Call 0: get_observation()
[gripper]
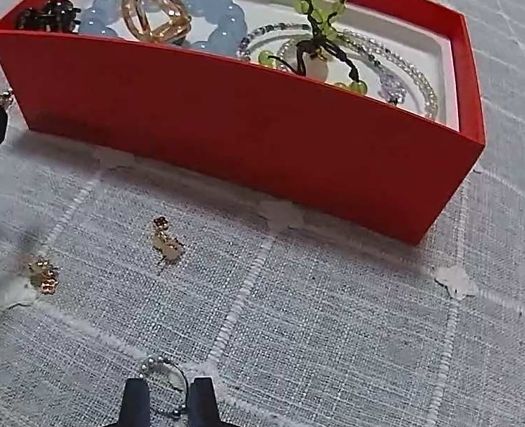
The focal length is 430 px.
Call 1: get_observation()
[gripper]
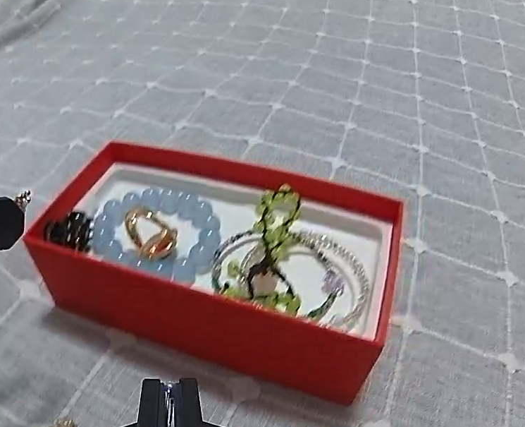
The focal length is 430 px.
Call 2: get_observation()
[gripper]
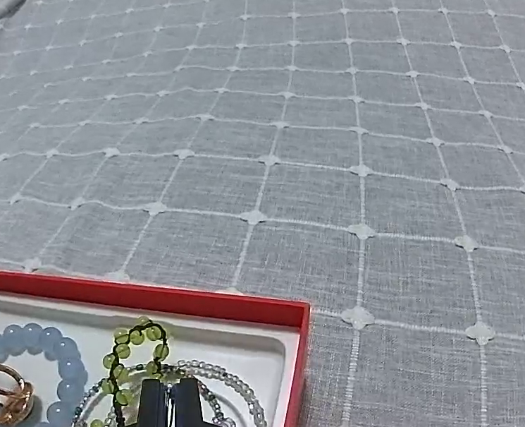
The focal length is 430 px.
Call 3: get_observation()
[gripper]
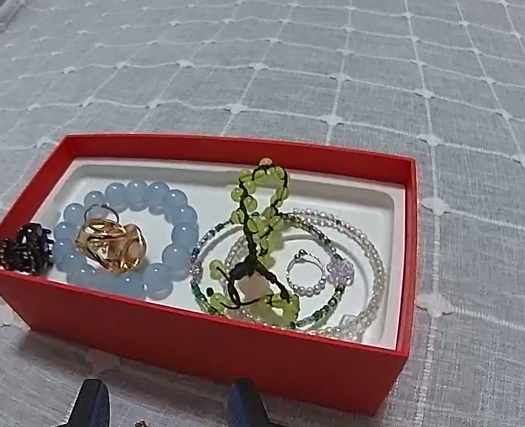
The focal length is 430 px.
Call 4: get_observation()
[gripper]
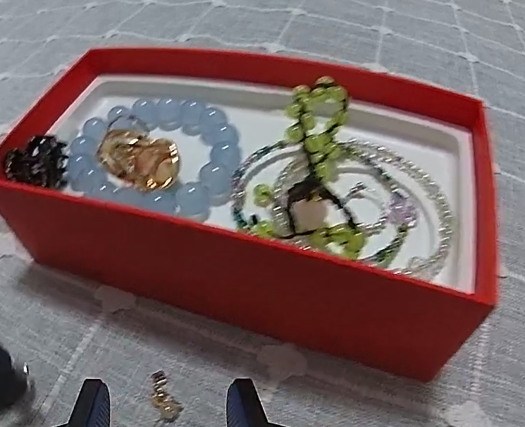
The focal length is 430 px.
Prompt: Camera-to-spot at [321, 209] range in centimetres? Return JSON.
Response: {"estimate_cm": 13.1}

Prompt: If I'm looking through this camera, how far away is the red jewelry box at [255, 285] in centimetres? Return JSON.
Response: {"estimate_cm": 13.2}

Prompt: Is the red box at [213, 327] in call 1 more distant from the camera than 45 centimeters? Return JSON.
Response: {"estimate": false}

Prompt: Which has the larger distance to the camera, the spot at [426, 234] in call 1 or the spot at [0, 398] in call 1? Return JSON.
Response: {"estimate": "spot at [426, 234] in call 1"}

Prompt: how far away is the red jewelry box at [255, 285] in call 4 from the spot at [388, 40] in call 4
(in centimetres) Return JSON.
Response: {"estimate_cm": 26.9}

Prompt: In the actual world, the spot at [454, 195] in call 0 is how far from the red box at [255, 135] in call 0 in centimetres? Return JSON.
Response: {"estimate_cm": 9.6}

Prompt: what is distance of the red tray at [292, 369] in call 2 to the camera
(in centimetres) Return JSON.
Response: {"estimate_cm": 15.9}

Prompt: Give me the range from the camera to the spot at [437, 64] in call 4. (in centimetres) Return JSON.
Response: {"estimate_cm": 29.5}

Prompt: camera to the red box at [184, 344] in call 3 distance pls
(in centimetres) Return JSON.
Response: {"estimate_cm": 15.5}

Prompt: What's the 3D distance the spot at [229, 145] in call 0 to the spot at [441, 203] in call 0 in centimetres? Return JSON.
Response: {"estimate_cm": 7.8}

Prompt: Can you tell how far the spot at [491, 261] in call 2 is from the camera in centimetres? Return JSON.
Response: {"estimate_cm": 25.5}

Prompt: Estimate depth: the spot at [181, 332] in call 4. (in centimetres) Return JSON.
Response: {"estimate_cm": 15.6}

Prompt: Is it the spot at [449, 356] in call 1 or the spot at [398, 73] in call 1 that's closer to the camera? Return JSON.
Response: {"estimate": "spot at [449, 356] in call 1"}

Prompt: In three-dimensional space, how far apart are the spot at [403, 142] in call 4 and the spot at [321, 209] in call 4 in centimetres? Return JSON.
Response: {"estimate_cm": 6.0}

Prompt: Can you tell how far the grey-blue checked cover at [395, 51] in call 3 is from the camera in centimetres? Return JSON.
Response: {"estimate_cm": 41.3}

